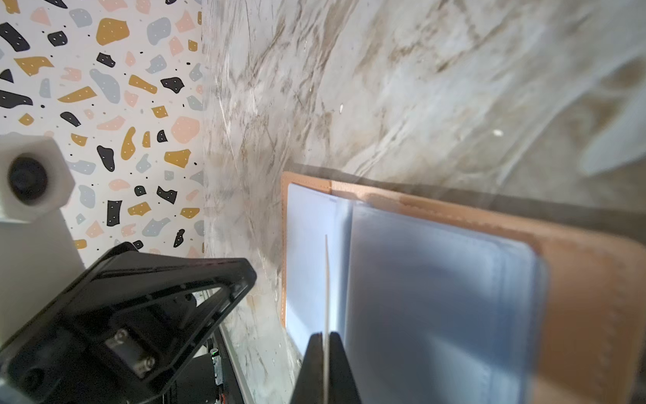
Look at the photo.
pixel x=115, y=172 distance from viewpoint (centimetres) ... 54.7
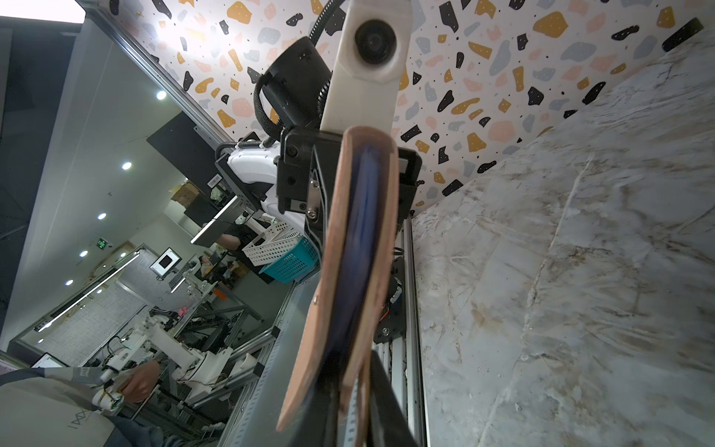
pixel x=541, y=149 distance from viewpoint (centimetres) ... 52.5
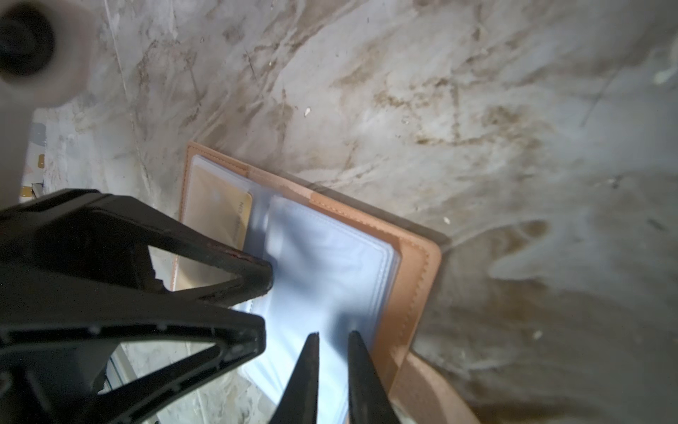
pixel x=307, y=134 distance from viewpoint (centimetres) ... 11.3
